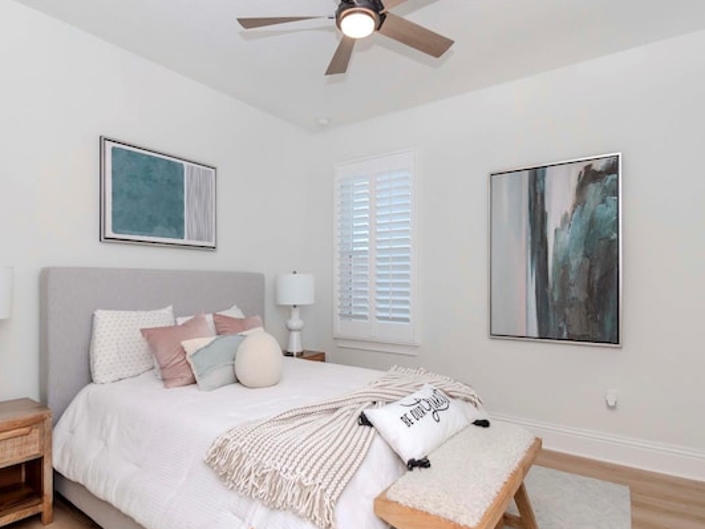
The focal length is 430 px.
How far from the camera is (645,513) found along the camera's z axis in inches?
89.2

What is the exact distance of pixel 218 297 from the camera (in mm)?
3361

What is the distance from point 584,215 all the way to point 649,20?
1186 millimetres

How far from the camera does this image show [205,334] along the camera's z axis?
8.75 feet

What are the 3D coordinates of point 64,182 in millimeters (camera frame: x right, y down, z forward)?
(-1767, -498, 2622)

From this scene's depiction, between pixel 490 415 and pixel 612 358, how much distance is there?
0.98 m

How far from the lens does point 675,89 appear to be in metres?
2.83

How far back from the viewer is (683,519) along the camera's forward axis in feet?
7.27

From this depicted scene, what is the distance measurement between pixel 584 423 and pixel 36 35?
430 centimetres

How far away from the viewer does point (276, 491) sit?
135 centimetres

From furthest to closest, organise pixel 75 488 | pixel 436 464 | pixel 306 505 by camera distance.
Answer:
pixel 75 488, pixel 436 464, pixel 306 505

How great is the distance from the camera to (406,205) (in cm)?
383

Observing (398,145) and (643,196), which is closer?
(643,196)

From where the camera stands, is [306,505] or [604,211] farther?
[604,211]

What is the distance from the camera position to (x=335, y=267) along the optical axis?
4.26 m

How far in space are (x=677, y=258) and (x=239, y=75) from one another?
3277 mm

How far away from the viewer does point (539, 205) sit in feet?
10.5

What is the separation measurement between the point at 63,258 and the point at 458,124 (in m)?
3.06

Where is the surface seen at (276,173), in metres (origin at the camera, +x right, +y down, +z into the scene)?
(-0.73, -0.87, 4.17)

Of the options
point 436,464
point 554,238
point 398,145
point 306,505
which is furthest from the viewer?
point 398,145

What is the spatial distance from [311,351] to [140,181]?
2160 millimetres

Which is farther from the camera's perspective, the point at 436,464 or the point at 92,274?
the point at 92,274

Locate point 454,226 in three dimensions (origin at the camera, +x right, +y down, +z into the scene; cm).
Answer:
(85, -31, 362)
